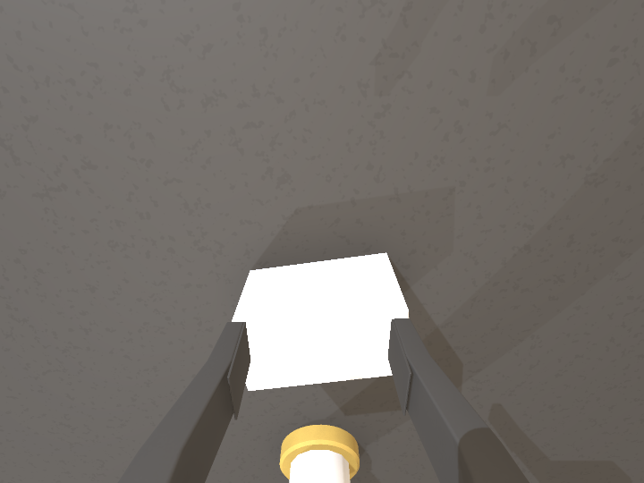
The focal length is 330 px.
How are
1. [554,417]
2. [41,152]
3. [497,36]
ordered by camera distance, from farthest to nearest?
[554,417] → [41,152] → [497,36]

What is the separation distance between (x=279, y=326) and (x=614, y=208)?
0.269 m

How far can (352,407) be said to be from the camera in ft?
1.161

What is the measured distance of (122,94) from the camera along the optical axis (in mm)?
217

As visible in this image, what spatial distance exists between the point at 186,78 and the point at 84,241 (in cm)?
15.6

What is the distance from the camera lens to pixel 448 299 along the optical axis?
29.2 centimetres

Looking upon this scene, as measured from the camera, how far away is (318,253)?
0.271 metres

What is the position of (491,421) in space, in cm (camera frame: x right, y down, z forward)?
(18.8, 20.0, 36.6)

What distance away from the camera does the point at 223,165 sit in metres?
0.238

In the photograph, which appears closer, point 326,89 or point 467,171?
point 326,89

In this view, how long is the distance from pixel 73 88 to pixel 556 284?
0.396m

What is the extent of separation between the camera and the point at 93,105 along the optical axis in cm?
22.0

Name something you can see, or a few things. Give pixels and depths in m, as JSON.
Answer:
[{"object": "box", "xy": [319, 321], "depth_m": 0.206}]

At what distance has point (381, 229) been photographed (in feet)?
0.858

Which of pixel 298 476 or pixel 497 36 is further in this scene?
pixel 298 476

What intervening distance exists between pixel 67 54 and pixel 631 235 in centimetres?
42.7

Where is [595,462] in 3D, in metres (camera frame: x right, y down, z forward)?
(0.332, 0.269, 0.401)

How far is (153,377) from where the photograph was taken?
33.3 cm
